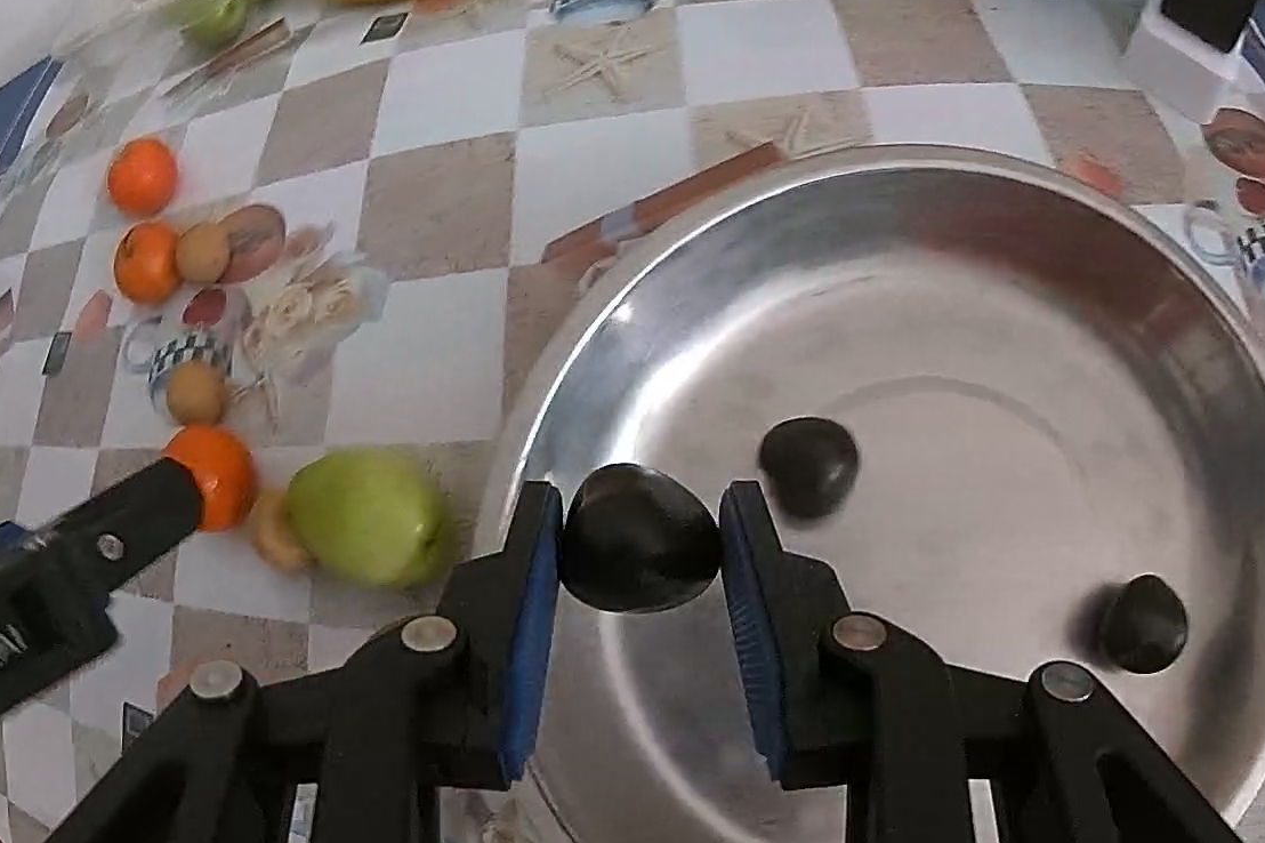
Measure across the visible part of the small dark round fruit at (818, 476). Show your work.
Real span ≈ 2.7 cm
Edges: (790, 420), (835, 510)
Span in pixels = √((835 - 790)² + (510 - 420)²) = 101 px
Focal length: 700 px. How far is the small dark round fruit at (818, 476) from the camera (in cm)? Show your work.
Distance = focal length · real span / span in pixels = 700 · 2.7 / 101 = 18.7 cm
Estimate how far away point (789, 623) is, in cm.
8.3
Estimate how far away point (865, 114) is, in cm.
24.0
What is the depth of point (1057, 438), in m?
0.179
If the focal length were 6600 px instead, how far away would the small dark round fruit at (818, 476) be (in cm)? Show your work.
Distance = focal length · real span / span in pixels = 6600 · 2.7 / 101 = 176.4 cm
